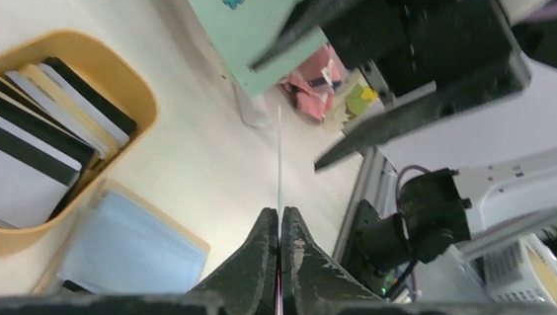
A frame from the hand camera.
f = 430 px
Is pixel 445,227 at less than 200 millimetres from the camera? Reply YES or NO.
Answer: NO
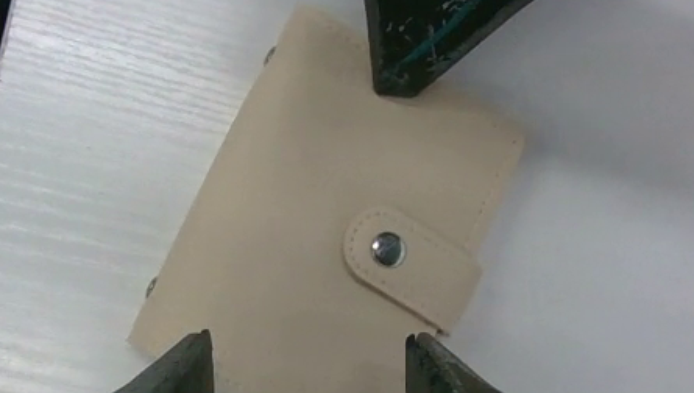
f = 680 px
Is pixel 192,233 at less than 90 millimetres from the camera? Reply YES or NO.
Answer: NO
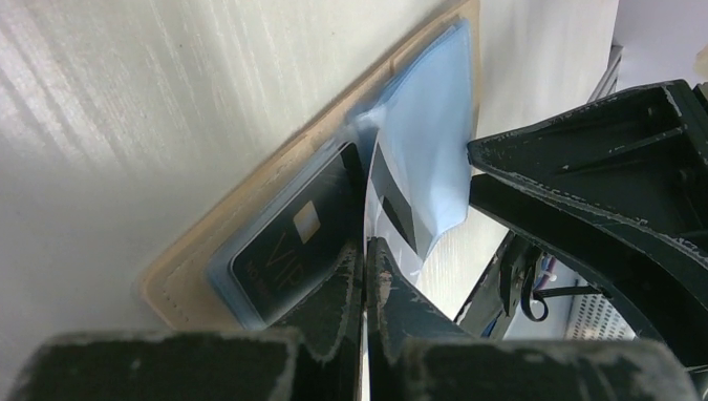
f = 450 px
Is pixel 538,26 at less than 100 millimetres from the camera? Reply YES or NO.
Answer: NO
